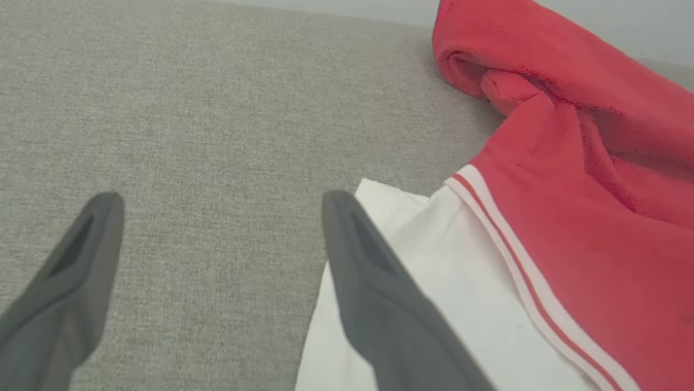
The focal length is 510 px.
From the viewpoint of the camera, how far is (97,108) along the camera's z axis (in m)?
0.24

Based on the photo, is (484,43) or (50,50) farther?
(484,43)

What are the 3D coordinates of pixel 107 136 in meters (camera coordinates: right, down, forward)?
(-0.118, -0.029, 0.230)

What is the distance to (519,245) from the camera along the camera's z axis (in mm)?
240

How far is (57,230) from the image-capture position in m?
0.18

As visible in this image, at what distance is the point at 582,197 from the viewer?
264mm

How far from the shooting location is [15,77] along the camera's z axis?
0.808 ft

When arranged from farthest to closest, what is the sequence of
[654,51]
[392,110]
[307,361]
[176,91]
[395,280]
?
[654,51]
[392,110]
[176,91]
[307,361]
[395,280]

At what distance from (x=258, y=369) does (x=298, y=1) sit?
49.2cm

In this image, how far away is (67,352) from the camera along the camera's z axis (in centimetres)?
7.1

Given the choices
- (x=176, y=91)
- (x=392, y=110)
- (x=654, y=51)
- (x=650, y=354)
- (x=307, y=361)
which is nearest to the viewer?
(x=307, y=361)

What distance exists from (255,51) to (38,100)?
146 mm

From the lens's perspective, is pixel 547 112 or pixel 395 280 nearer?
pixel 395 280

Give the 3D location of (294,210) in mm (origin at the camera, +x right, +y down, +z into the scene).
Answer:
(-24, 7, 230)

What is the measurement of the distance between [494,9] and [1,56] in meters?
0.30

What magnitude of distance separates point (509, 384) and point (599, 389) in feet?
0.12

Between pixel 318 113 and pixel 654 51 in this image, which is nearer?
pixel 318 113

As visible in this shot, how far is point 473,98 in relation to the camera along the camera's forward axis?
347 millimetres

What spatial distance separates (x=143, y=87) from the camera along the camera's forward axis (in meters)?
0.27

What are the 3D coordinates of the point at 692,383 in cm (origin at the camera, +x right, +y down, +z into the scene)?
(13.1, 7.2, 22.1)

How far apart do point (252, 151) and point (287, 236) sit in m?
0.06

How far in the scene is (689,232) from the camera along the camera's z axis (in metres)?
0.26

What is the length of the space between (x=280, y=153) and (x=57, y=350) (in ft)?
0.63
